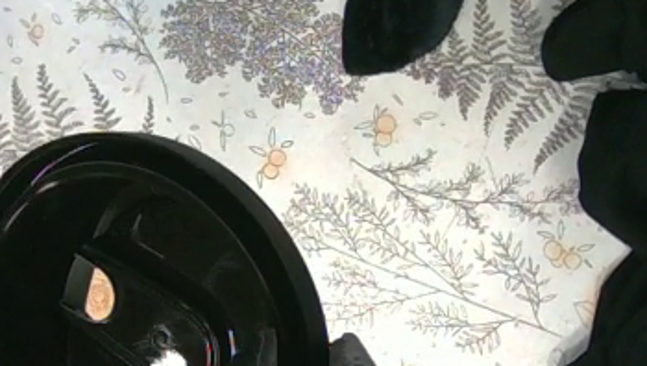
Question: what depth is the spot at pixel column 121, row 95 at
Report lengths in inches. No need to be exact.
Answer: ~18 inches.

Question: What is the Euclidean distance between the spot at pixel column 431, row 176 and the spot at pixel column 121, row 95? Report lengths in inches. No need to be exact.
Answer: ~7 inches.

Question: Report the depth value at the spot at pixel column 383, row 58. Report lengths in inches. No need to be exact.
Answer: ~15 inches.

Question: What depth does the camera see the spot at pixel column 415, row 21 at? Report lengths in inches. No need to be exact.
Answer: ~15 inches.

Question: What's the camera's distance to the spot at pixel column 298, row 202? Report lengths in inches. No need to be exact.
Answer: ~17 inches.

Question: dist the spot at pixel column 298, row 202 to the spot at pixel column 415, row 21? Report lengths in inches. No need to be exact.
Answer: ~5 inches.

